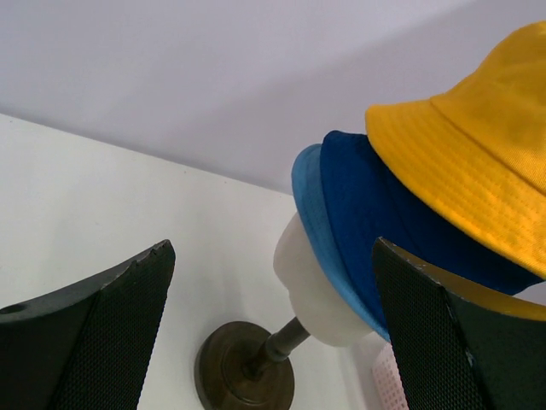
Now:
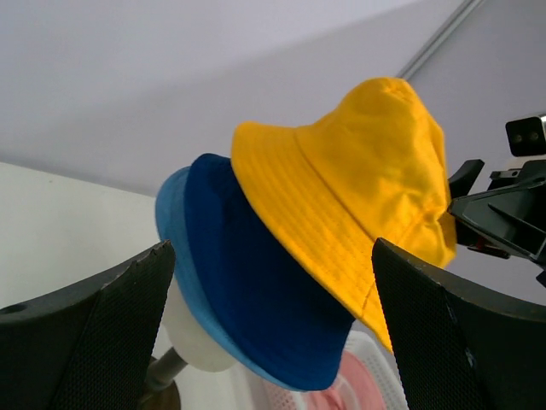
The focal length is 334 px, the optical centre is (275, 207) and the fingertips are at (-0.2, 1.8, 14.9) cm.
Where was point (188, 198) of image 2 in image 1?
[324, 167]
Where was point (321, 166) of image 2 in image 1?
[470, 127]
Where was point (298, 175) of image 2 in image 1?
[445, 142]
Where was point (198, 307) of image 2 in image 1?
[333, 273]
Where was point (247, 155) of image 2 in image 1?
[385, 132]
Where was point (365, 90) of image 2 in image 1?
[516, 39]
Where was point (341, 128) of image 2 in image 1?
[490, 83]
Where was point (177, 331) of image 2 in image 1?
[304, 300]
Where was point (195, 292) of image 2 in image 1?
[331, 258]
